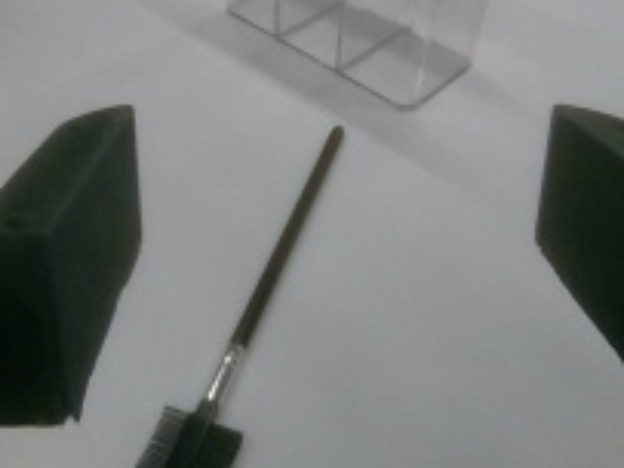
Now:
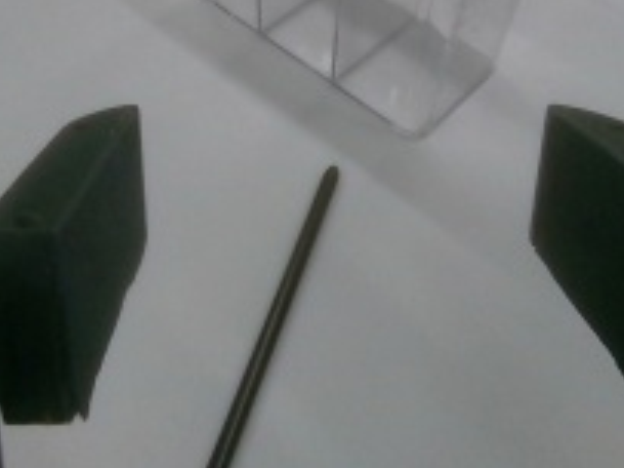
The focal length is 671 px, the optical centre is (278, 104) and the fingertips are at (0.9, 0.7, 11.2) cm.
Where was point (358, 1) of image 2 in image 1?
[357, 18]
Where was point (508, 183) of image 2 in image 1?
[489, 147]
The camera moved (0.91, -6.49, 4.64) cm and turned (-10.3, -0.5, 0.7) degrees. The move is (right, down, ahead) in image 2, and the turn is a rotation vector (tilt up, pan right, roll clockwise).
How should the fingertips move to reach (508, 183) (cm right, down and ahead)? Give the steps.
Same point in image 1: (489, 147)
Lens distortion: small
With the camera's turn undone = (489, 147) rotated by (10.3, 0.5, -0.7) degrees = (496, 23)
Parallax in y = 23 - 183 = -160 px
Pixels from centre = 23 - 104 = -81 px
Depth = (focal length × move down - pixels from centre × move ahead) / parallax = (671 × (-6.49) - (-81) × 4.64) / (-160) = (-4354.79 - (-375.84)) / (-160) = -3978.95 / (-160) = 24.9 cm
Right of the camera = (x - centre x) × depth / focal length = (508 - 278) × 24.9 / 671 = 8.5 cm
Down from the camera = (y - centre y) × depth / focal length = (183 - 104) × 24.9 / 671 = 2.9 cm
Offset = (right, down, depth) - fingertips = (8.5, 2.9, 24.9) - (0.9, 0.7, 11.2) = (7.6, 2.2, 13.7) cm
If I closed now, would that point be between the fingertips? no
